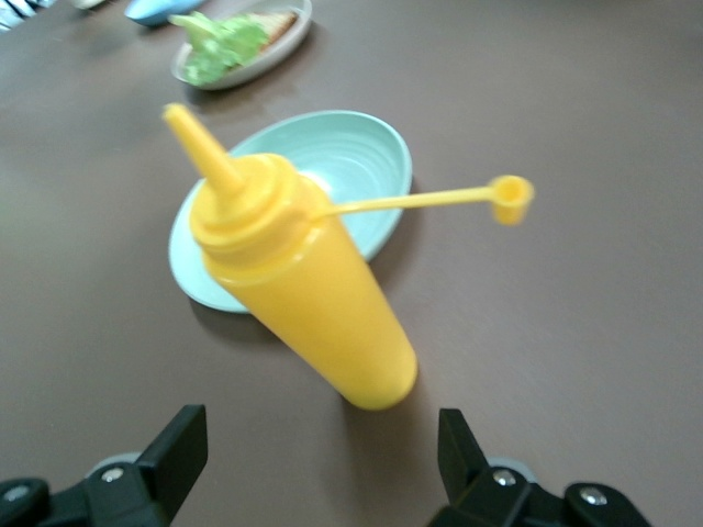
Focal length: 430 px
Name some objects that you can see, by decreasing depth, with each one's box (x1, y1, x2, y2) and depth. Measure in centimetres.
bread slice: [247, 11, 298, 52]; 53.8 cm
green lettuce: [169, 12, 268, 86]; 49.9 cm
white plate: [171, 0, 312, 90]; 49.4 cm
light blue oval plate: [169, 111, 412, 313]; 35.3 cm
yellow squeeze bottle: [164, 104, 417, 410]; 11.6 cm

